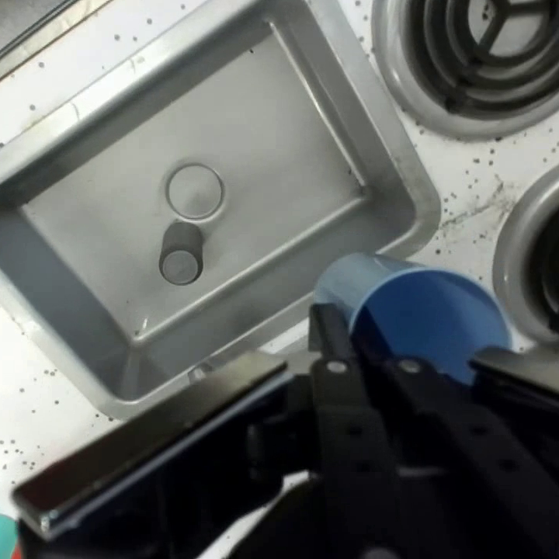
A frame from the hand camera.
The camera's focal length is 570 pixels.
- more remote of the blue cup at [418, 311] and the grey cylinder at [179, 262]: the grey cylinder
